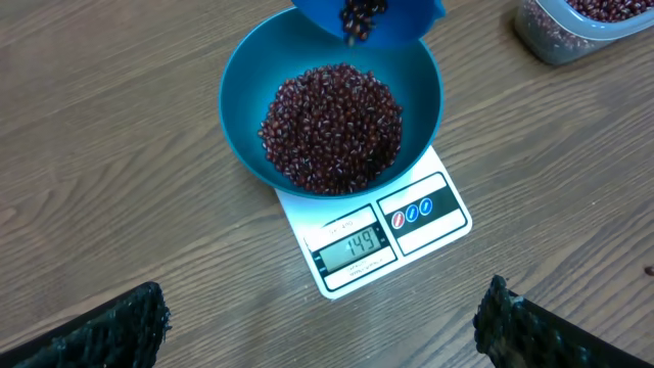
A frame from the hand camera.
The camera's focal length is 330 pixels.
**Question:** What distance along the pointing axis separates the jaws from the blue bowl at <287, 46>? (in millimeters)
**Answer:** 247 millimeters.

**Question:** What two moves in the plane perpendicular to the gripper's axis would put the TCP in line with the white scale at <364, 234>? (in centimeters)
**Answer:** Right: 3.2 centimeters / down: 9.9 centimeters.

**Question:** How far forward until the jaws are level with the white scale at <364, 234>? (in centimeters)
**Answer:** 17.8 centimeters.

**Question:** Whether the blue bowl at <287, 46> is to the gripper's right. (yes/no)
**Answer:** No.

